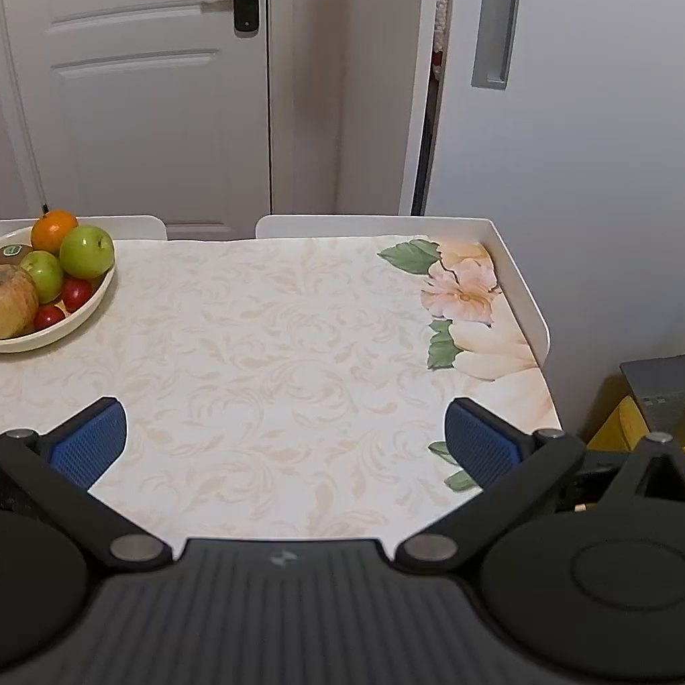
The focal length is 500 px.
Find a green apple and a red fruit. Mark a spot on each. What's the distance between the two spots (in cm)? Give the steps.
Green apple: pixel (86, 255), depth ≈ 45.2 cm
Red fruit: pixel (79, 291), depth ≈ 46.3 cm
Gap across the image ≈ 3.7 cm
Depth gap = 46.3 - 45.2 = 1.1 cm
Distance = √(gap across the image² + depth gap²) = √(3.7² + 1.1²) = 3.9 cm
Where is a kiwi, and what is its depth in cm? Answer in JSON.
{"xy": [5, 251], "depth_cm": 48.8}
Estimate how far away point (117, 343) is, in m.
0.446
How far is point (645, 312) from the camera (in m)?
0.744
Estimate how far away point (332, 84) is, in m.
1.269
